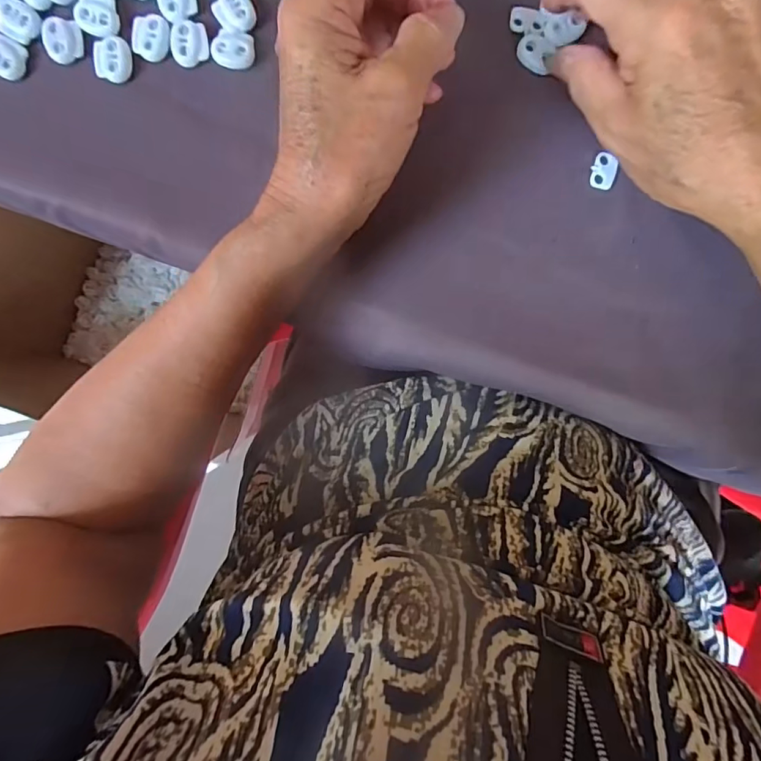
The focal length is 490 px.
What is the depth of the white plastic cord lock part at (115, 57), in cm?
25.7
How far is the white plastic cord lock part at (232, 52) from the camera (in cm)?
25.4
